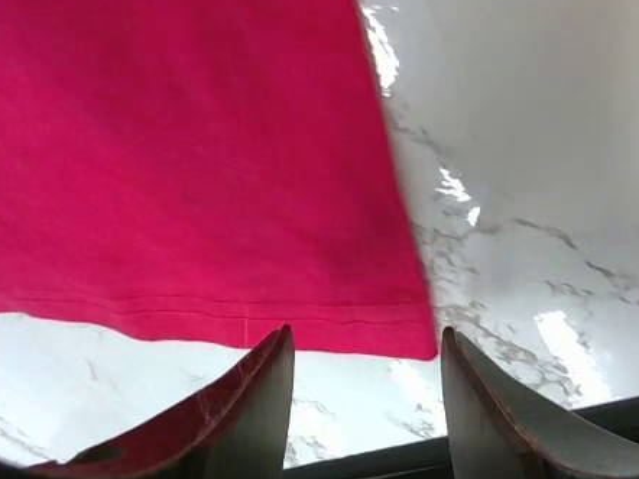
From where this photo was taken, how far away is the spot at (x=557, y=167)?

~12.7 centimetres

Range to the spot at (x=362, y=384)?

~19.3 centimetres

Please give distance of the spot at (x=545, y=26) from the spot at (x=564, y=436).

~8.0 centimetres

